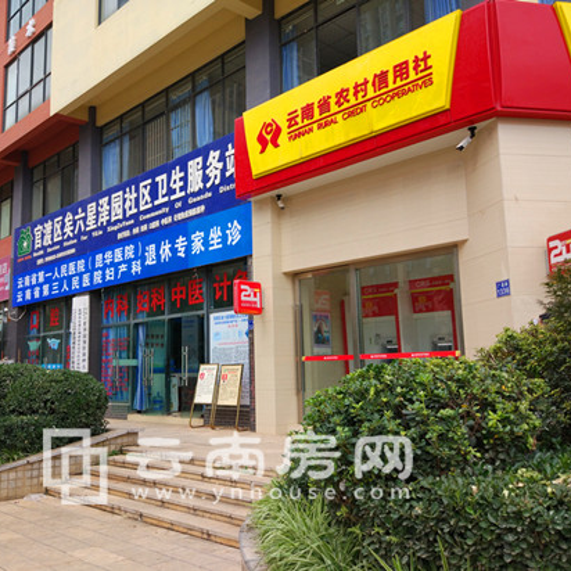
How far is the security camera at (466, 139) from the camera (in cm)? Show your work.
Opposite edges: (475, 125), (459, 151)
Actual size: about 42.0 cm
Size in pixels = sqrt((475 - 459)^2 + (151 - 125)^2) = 31 px
Focal length: about 620 px
Distance = focal length * actual size / size in pixels = 620 * 42.0 / 31 = 840.0 cm
